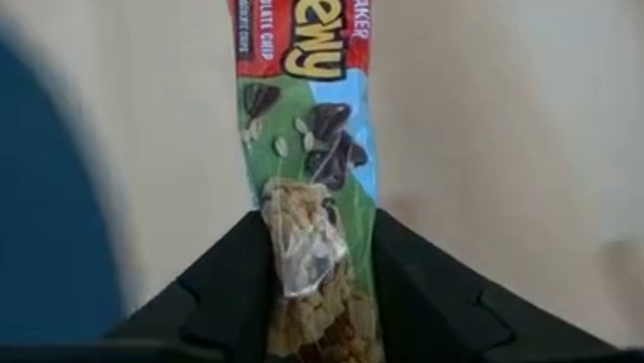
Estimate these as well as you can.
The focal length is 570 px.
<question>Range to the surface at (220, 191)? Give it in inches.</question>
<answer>7.2</answer>
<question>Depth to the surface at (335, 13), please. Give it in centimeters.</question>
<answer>10.6</answer>
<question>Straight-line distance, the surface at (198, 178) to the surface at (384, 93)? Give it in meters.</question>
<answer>0.066</answer>
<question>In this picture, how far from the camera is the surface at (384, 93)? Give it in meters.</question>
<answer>0.179</answer>
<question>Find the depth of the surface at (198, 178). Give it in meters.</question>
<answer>0.184</answer>
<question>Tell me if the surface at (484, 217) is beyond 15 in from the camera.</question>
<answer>No.</answer>
